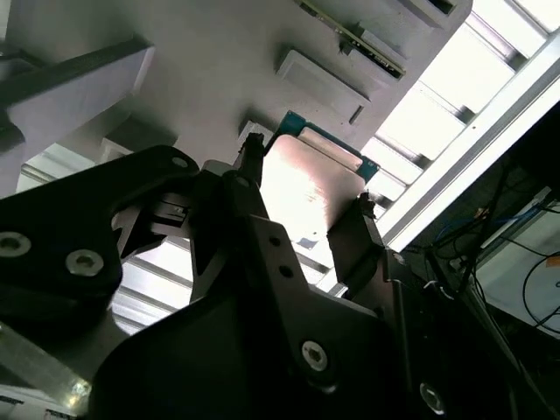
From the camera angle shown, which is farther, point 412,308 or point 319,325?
point 412,308

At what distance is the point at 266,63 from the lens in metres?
0.203

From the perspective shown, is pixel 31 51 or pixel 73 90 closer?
pixel 73 90

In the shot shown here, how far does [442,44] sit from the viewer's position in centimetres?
19.6

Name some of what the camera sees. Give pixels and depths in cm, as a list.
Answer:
- cpu (308, 179): 14.3 cm

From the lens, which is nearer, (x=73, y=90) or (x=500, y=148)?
(x=73, y=90)

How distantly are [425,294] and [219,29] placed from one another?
0.569 ft

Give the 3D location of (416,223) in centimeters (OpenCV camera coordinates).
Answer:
(10.8, 1.2, 27.1)

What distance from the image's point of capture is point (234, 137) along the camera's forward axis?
9.02 inches

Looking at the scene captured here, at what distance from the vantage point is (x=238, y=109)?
219mm

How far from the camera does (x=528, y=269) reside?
1.228m

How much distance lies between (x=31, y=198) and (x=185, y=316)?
0.041m

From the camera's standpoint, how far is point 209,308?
0.072 meters

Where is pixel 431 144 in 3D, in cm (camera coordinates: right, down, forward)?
(10.5, -4.4, 23.7)

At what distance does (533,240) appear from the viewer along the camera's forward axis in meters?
1.150

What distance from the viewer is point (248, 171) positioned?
121 millimetres

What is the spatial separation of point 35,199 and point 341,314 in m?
0.072

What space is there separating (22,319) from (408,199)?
0.814 feet
